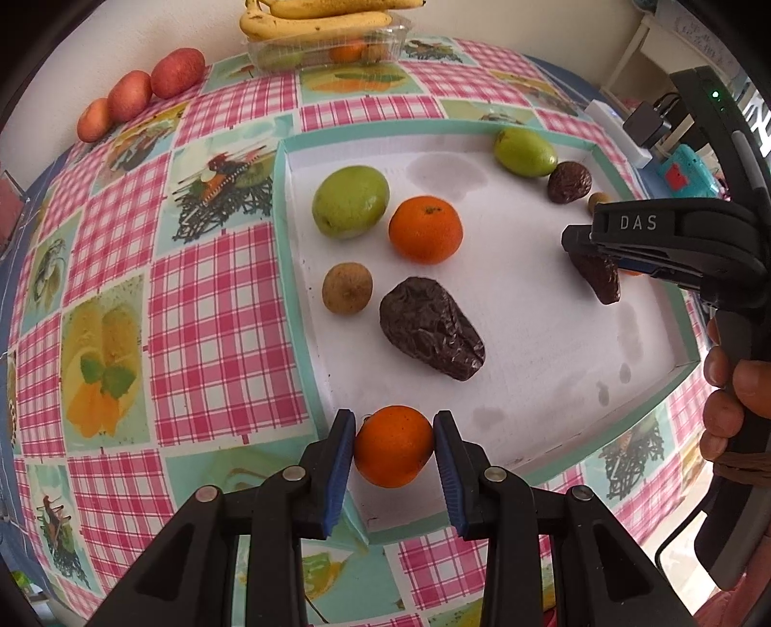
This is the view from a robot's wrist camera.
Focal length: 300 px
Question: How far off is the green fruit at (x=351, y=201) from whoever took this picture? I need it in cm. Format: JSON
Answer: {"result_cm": 13.5}

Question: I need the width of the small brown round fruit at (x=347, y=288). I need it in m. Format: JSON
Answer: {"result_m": 0.024}

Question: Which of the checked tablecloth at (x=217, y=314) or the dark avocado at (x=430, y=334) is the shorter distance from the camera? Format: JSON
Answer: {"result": "dark avocado"}

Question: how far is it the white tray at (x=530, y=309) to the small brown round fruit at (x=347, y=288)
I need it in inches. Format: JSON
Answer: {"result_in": 4.3}

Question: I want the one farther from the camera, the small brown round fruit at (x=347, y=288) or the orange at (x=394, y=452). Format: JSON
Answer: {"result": "small brown round fruit"}

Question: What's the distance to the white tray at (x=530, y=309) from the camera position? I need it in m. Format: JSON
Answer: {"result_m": 0.166}

